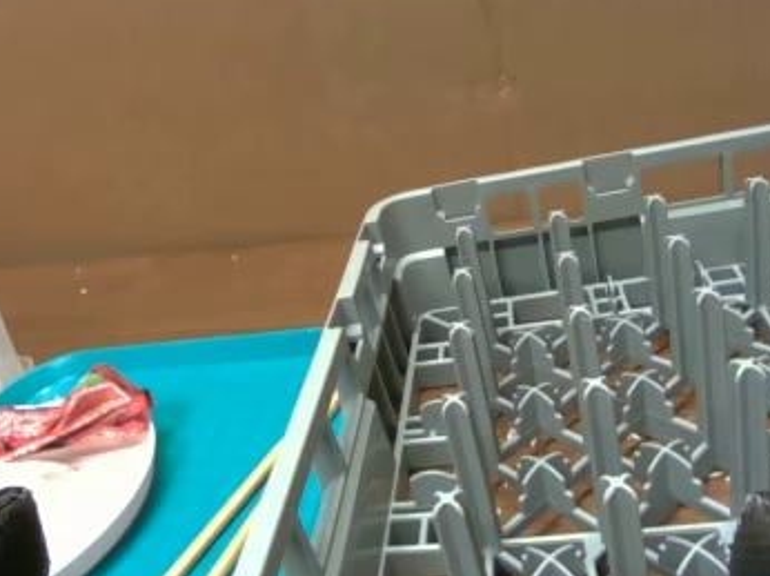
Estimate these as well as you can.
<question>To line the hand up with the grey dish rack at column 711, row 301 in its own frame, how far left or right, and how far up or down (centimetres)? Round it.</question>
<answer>It's 13 centimetres right and 7 centimetres down in the gripper's frame.</answer>
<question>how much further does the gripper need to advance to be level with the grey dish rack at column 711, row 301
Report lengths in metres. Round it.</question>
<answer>0.19 metres in the pointing direction.</answer>
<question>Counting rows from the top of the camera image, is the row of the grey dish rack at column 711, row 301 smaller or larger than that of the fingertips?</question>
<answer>The row number is smaller for the grey dish rack at column 711, row 301.</answer>
